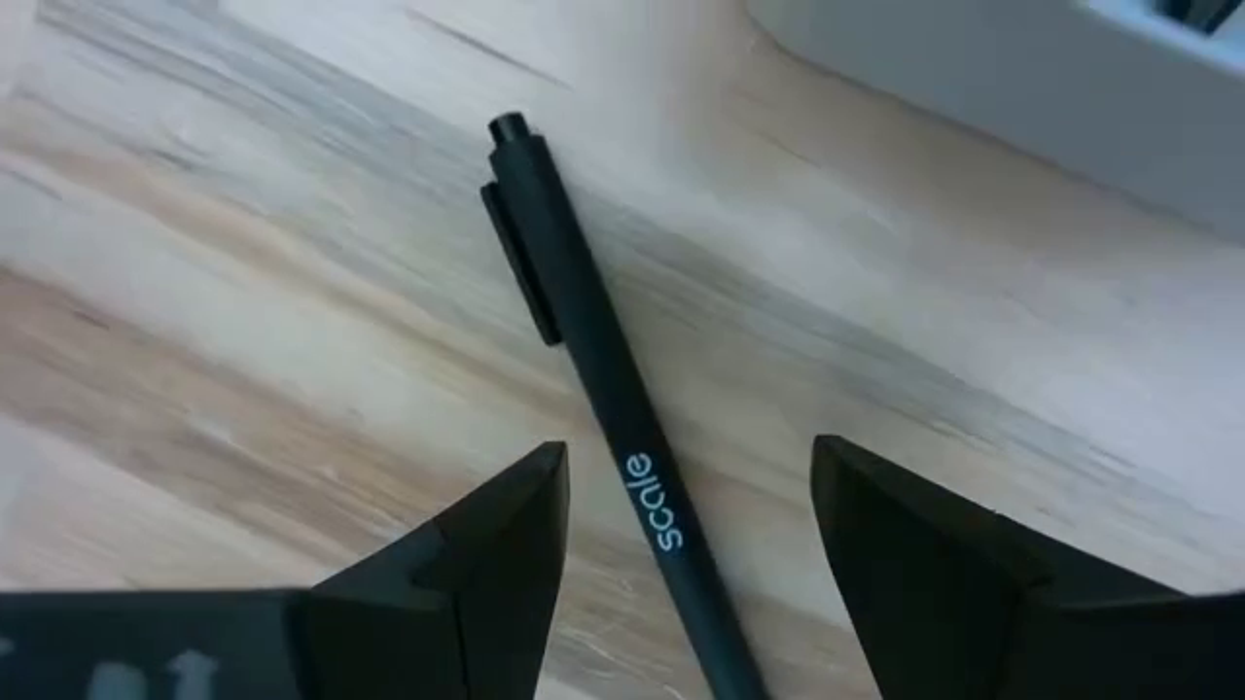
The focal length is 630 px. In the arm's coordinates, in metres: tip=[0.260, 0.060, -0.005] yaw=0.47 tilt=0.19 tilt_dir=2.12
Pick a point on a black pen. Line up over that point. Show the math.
Black pen: pixel (526, 197)
Going straight down, the gripper lands at: (685, 457)
Gap right in the image ≈ -0.027 m
Gap up in the image ≈ 0.045 m
Image right, in the arm's axes = (cos(yaw), sin(yaw)) = (cos(0.47), sin(0.47)) = (0.892, 0.453)
Image up, in the arm's axes = (-sin(yaw), cos(yaw)) = (-0.453, 0.892)
Move = gap right · image right + gap up · image up = -0.027 · (0.892, 0.453) + 0.045 · (-0.453, 0.892) = (-0.044, 0.028) m
New position = tip + move = (0.260, 0.060) + (-0.044, 0.028) = (0.216, 0.088) m
Distance to move = √((-0.044)² + 0.028²) = 0.052 m
Already lined up (within 0.02 m)? 0.052 ≥ 0.02, so no
